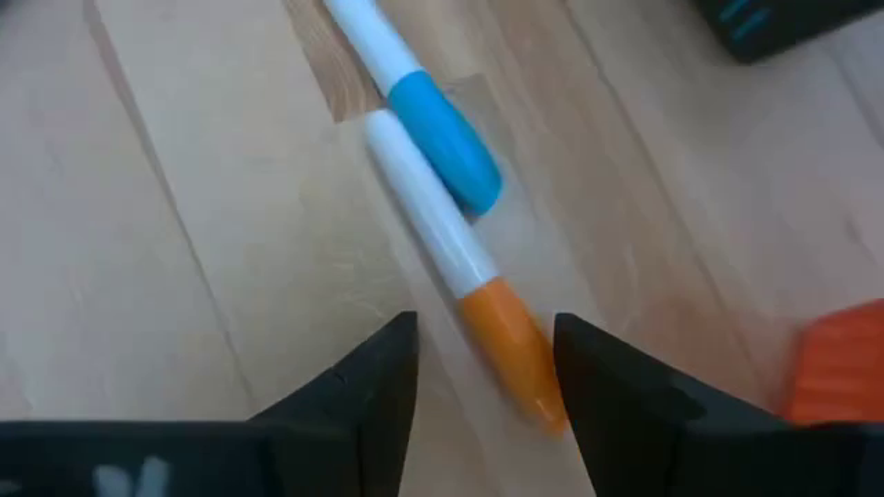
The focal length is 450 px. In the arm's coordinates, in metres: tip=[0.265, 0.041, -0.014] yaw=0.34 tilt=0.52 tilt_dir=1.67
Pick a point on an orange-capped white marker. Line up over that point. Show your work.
Orange-capped white marker: at (486, 307)
Going straight down, the gripper lands at: (486, 326)
Offset right in the picture ≈ -0.001 m
Offset up in the picture ≈ 0.005 m
Picture right, in the arm's axes = (cos(yaw), sin(yaw)) = (cos(0.34), sin(0.34)) = (0.943, 0.333)
Picture up, in the arm's axes = (-sin(yaw), cos(yaw)) = (-0.333, 0.943)
Move = offset right × picture right + offset up × picture up = -0.001 × (0.943, 0.333) + 0.005 × (-0.333, 0.943) = (-0.003, 0.004) m
New position = tip + move = (0.265, 0.041) + (-0.003, 0.004) = (0.262, 0.045) m
Distance to move = √((-0.003)² + 0.004²) = 0.005 m
Lined up to begin with (within 0.02 m)? 0.005 < 0.02, so yes
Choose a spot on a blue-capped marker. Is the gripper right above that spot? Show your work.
Blue-capped marker: at (441, 135)
Going straight down, the gripper lands at: (486, 326)
Offset right in the picture ≈ -0.013 m
Offset up in the picture ≈ 0.045 m
Picture right, in the arm's axes = (cos(yaw), sin(yaw)) = (cos(0.34), sin(0.34)) = (0.943, 0.333)
Picture up, in the arm's axes = (-sin(yaw), cos(yaw)) = (-0.333, 0.943)
Move = offset right × picture right + offset up × picture up = -0.013 × (0.943, 0.333) + 0.045 × (-0.333, 0.943) = (-0.027, 0.038) m
New position = tip + move = (0.265, 0.041) + (-0.027, 0.038) = (0.238, 0.079) m
Distance to move = √((-0.027)² + 0.038²) = 0.047 m
Lined up (within 0.02 m)? 0.047 ≥ 0.02, so no
